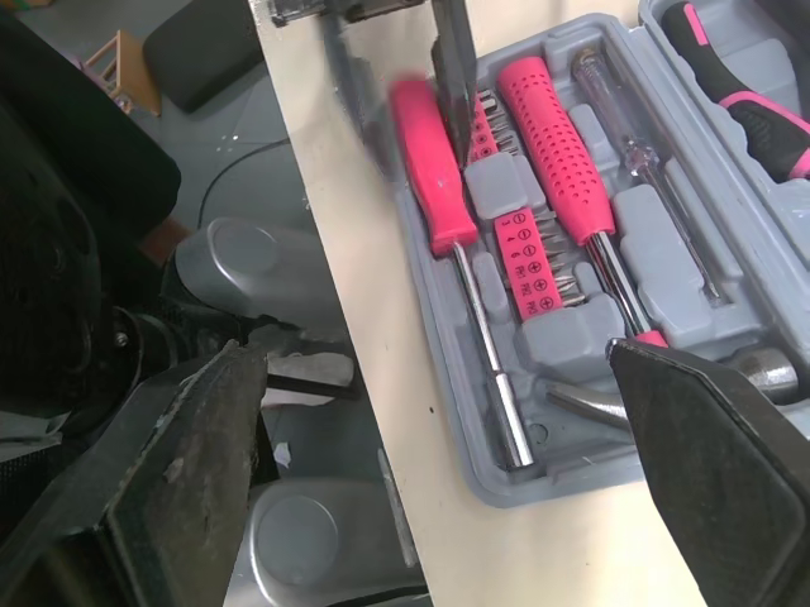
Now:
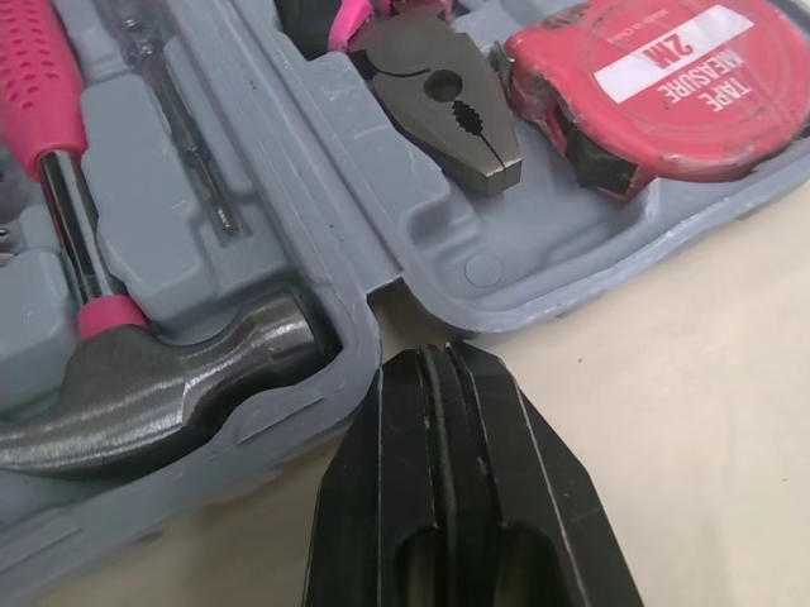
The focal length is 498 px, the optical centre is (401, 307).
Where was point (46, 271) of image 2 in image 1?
[611, 310]
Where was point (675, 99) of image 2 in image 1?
out of view
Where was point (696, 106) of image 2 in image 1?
out of view
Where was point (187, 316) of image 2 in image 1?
[698, 350]
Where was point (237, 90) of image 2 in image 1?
[728, 203]
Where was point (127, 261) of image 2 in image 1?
[663, 312]
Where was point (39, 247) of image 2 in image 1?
[595, 292]
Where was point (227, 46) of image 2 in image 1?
[717, 169]
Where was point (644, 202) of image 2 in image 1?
out of view
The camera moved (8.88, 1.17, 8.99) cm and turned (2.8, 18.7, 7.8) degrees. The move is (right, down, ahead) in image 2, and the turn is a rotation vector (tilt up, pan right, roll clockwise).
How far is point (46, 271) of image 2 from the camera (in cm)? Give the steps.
In image 1: (611, 310)
Lens distortion: small
Corrected for the turn = (611, 310) rotated by (-2.8, -18.7, -7.8) degrees = (438, 318)
Parallax in x = 438 − 46 = 392 px
Pixels from centre = 438 − 401 = 37 px
Depth = (focal length × move right − pixels from centre × move ahead) ÷ parallax = (498 × 8.88 − 37 × 8.99) ÷ 392 = (4422.24 − 332.63) ÷ 392 = 4089.61 ÷ 392 = 10.4 cm
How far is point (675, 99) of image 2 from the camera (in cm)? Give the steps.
In image 1: out of view, so can't triangulate
Depth by eye ≈ 10.8 cm
